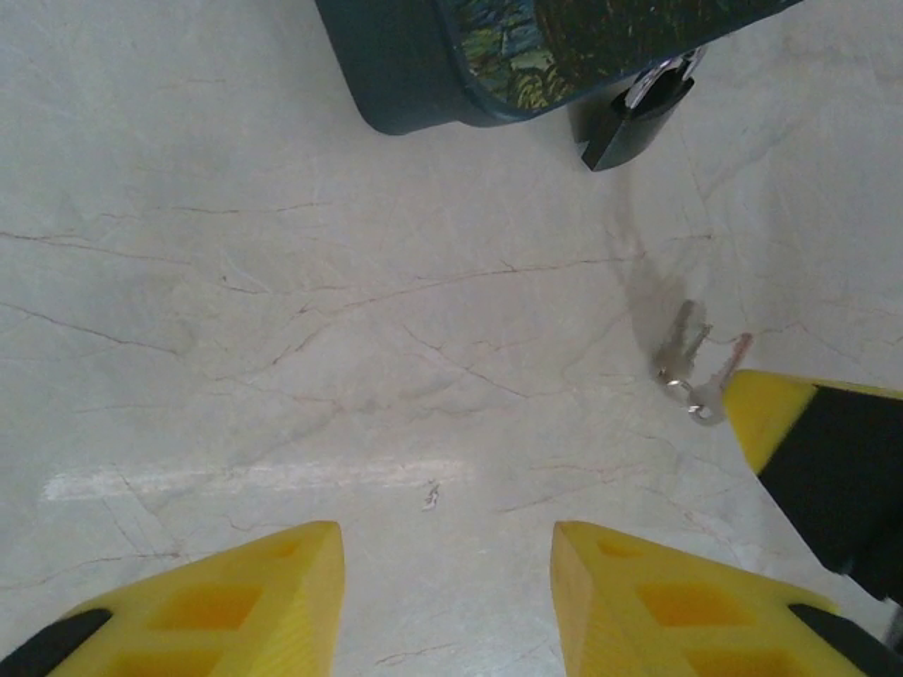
* **pre-approach end effector alignment for the padlock at (628, 123):** right 58 millimeters and up 58 millimeters
* **the padlock at (628, 123) distance from viewpoint:** 173 millimeters
